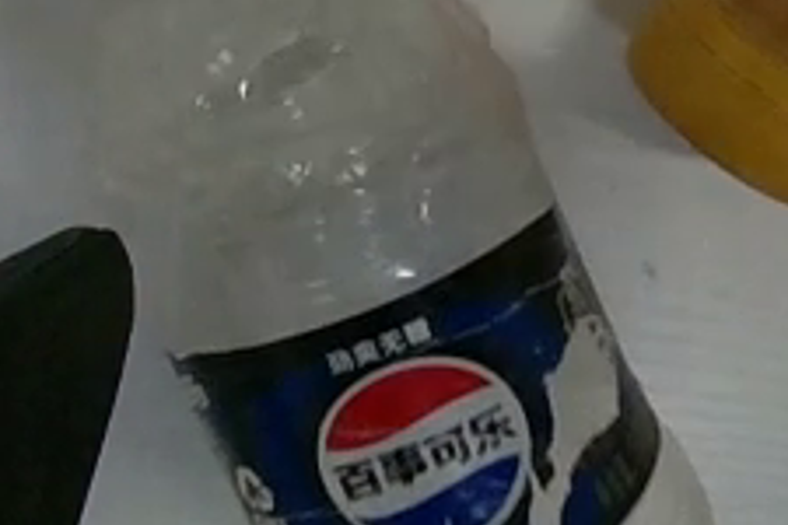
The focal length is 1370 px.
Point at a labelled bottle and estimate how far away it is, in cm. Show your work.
Pixel: (474, 502)
Edge pixels: (178, 366), (550, 195)
Apparent size = √((550 − 178)² + (366 − 195)²) = 409 px
Real size ≈ 5.1 cm
Distance from the camera = focal length × real size ÷ apparent size = 1370 × 5.1 ÷ 409 = 17.1 cm
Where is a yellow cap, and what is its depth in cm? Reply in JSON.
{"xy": [723, 64], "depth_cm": 18.9}
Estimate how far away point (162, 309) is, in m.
0.17
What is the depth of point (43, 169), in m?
0.20
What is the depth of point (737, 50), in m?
0.19
